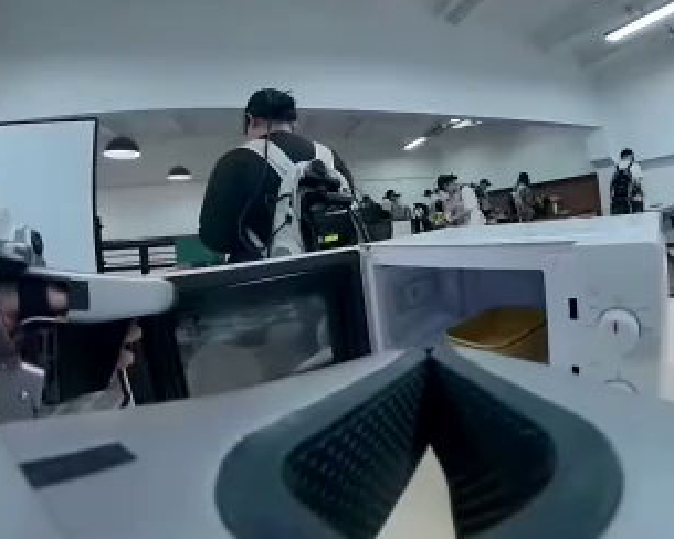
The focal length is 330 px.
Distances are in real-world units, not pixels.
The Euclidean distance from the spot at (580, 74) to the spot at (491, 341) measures 5.29 meters.
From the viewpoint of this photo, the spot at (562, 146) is 4.20 meters away.
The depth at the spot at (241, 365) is 0.48 meters.
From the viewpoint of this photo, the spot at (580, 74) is 3.43 meters away.
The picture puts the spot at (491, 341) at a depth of 0.47 meters.
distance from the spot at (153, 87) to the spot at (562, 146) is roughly 5.48 meters
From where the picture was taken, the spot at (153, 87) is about 2.63 meters away.
